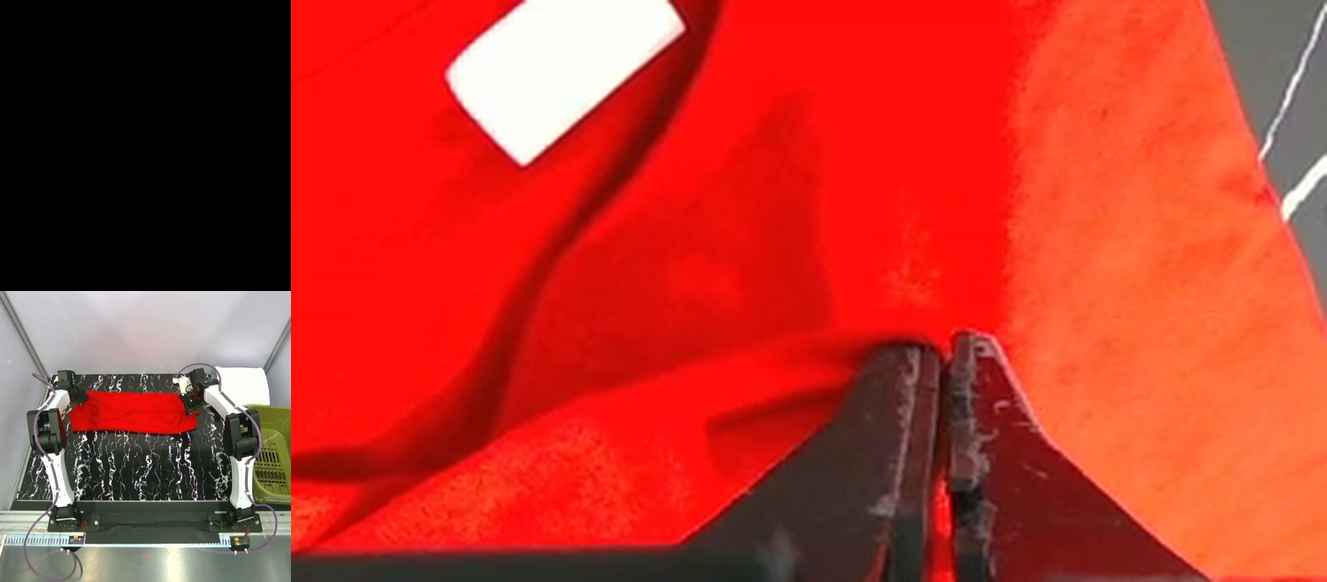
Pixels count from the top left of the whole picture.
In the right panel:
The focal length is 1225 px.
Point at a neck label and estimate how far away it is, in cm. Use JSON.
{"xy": [567, 49], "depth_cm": 14.5}
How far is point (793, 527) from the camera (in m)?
0.09
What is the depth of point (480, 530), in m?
0.15
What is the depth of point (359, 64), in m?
0.14
